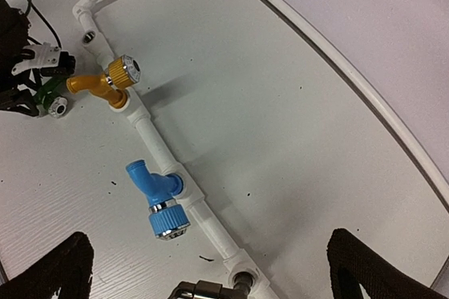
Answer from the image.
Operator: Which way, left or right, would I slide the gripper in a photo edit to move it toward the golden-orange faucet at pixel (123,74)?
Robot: Left.
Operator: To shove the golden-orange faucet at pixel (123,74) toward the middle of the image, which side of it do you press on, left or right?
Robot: Left.
